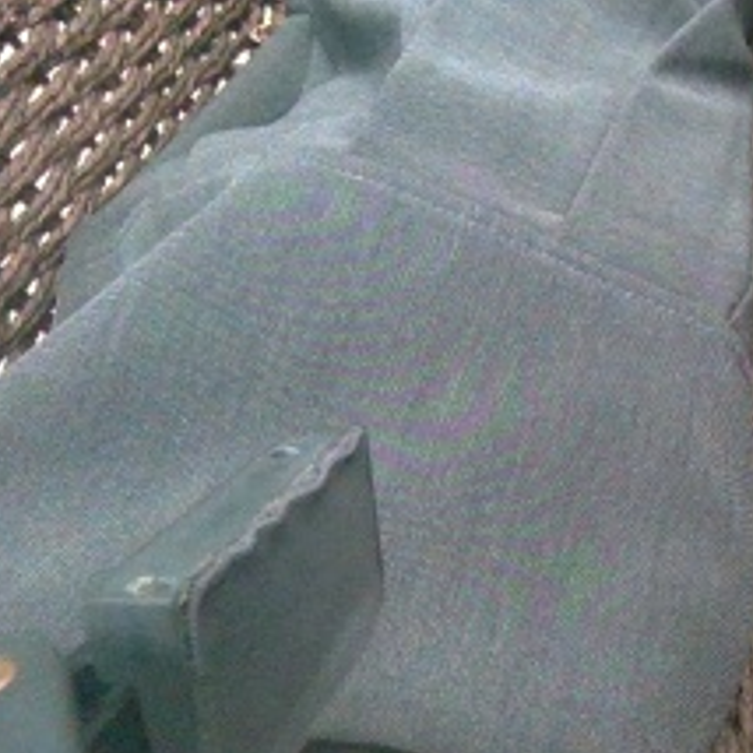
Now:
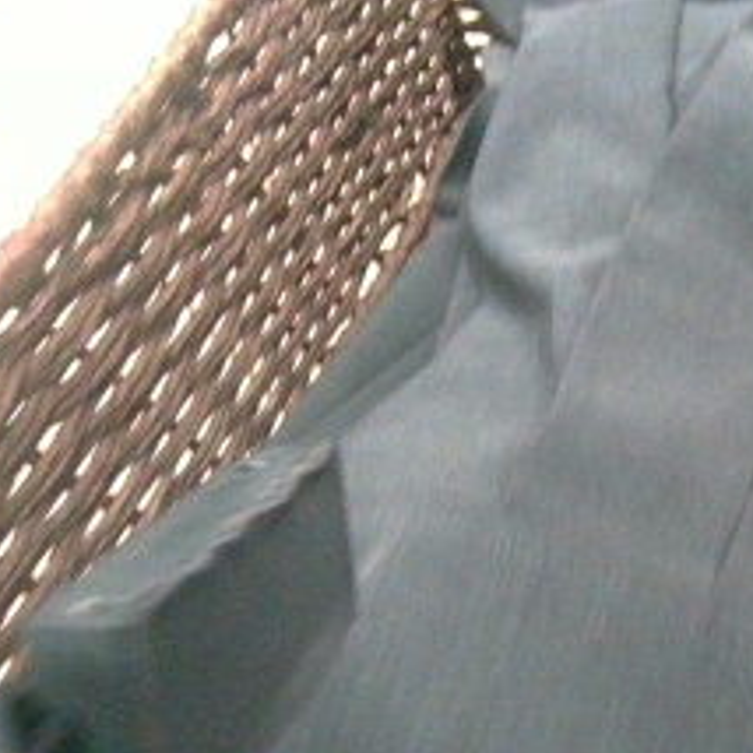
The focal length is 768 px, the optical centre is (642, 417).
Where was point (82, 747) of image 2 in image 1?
on the gripper
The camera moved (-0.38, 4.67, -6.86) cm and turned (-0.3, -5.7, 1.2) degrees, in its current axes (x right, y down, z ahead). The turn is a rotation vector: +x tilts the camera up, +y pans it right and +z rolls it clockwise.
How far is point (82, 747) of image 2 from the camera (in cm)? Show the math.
Same point in image 1: it moves with the camera, so can't triangulate
Depth by eye ≈ 5.6 cm
